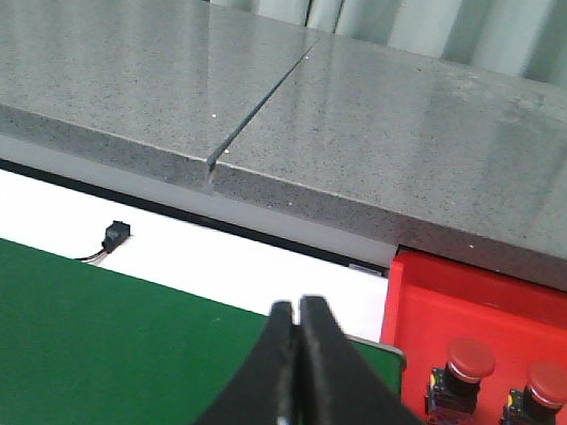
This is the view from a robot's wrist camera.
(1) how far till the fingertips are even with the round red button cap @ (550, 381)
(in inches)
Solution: 9.3 in.
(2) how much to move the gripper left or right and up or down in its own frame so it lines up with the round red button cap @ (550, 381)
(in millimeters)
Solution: 192 mm to the right, then 206 mm down.
